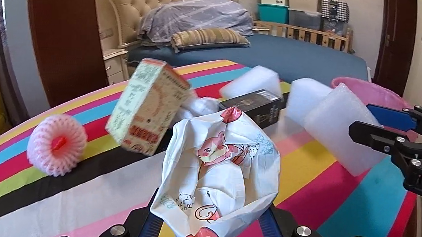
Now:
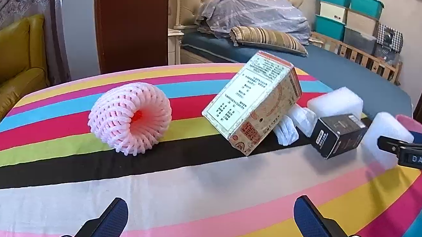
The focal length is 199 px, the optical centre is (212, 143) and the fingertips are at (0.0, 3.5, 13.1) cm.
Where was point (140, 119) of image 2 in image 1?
[64, 144]
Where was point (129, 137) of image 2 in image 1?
[53, 160]
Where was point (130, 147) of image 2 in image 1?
[56, 169]
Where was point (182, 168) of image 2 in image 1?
[97, 177]
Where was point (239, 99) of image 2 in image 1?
[127, 108]
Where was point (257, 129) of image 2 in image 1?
[149, 130]
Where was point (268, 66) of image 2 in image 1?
[147, 70]
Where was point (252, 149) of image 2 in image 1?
[154, 148]
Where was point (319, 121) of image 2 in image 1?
[219, 106]
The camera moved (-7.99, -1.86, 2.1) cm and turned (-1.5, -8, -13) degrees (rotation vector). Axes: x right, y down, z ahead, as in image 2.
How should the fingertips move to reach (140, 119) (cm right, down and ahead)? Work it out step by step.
Match in image 1: (64, 144)
Lens distortion: too large to triangulate
Estimated depth ≈ 19.5 cm
Right of the camera ≈ -7.4 cm
Down from the camera ≈ -2.5 cm
From the fingertips = (right, down, depth) − fingertips = (-7.4, -2.5, 19.5) − (0.0, 3.5, 13.1) = (-7.4, -6.0, 6.4) cm
Between the fingers? no
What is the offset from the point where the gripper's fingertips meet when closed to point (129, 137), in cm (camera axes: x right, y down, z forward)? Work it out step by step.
Match in image 1: (53, 160)
Lens distortion: too large to triangulate
Estimated depth ≈ 17.8 cm
Right of the camera ≈ -7.9 cm
Down from the camera ≈ -0.6 cm
From the fingertips = (right, down, depth) − fingertips = (-7.9, -0.6, 17.8) − (0.0, 3.5, 13.1) = (-7.9, -4.1, 4.7) cm
Between the fingers? no
